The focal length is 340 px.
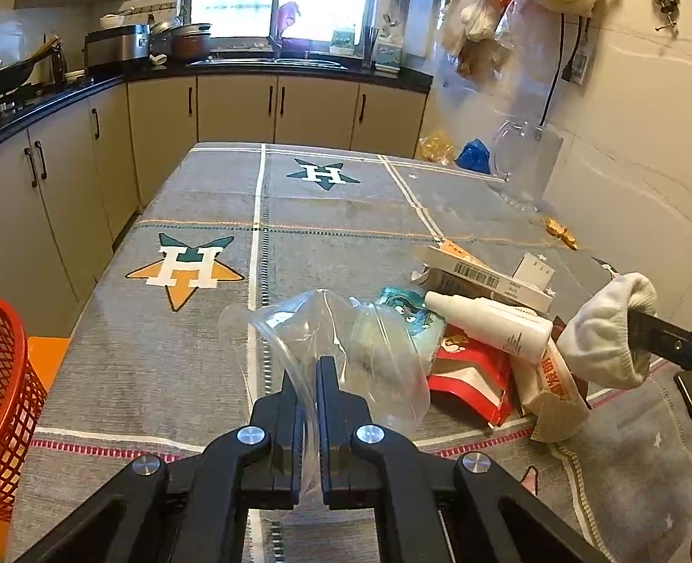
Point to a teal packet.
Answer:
[409, 309]

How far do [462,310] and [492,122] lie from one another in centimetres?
101.5

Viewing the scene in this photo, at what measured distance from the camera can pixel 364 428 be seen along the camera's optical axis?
0.081 metres

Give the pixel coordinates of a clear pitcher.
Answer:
(525, 165)

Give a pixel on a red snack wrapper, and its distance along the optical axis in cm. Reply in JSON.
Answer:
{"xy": [467, 387], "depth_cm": 20.5}

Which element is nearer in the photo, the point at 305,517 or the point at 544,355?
the point at 305,517

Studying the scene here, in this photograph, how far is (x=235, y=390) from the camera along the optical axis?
19.6cm

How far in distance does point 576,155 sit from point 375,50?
4.757 feet

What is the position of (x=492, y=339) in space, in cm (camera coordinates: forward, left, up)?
(21.5, -10.1, -3.9)

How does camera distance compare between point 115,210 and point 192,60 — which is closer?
point 115,210

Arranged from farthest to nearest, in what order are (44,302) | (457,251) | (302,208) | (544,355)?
(44,302), (302,208), (457,251), (544,355)

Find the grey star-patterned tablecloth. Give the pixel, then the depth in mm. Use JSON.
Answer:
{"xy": [202, 221], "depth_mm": 334}

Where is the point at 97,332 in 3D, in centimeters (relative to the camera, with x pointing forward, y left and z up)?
(19.5, 17.8, -3.8)

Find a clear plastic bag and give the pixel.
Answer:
[340,348]

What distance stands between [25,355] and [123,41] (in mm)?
1585

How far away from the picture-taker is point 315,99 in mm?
1381

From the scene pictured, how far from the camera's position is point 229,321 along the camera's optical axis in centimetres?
23.7

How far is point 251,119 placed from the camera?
4.544 feet

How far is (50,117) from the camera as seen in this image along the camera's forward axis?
660 millimetres

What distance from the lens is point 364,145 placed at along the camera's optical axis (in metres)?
1.552

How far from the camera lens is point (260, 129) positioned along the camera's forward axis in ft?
4.676

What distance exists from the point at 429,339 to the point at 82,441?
23.1 centimetres

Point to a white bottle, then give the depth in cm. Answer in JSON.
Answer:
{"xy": [489, 323], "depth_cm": 21.7}
